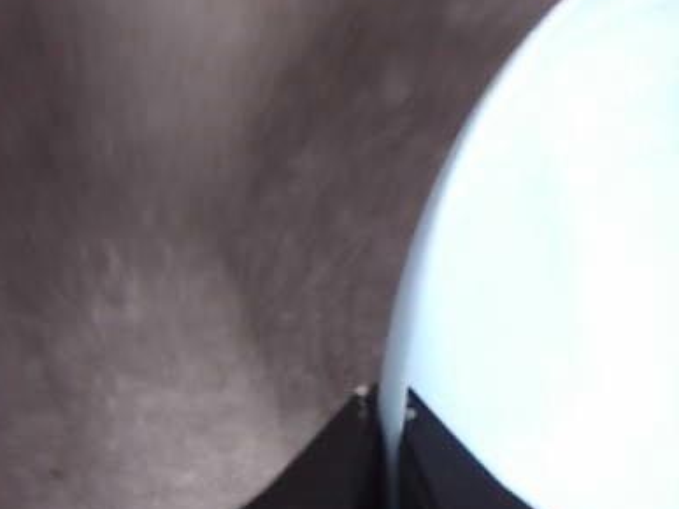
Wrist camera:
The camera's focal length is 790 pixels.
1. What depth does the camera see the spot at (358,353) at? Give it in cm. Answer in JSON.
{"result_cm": 24}
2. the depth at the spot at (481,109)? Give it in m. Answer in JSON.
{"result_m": 0.15}
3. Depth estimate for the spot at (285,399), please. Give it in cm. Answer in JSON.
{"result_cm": 23}
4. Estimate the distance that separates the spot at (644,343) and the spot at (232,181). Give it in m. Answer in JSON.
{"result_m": 0.12}
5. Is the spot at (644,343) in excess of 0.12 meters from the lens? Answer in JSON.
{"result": true}
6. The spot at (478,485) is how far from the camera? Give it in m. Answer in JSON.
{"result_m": 0.09}
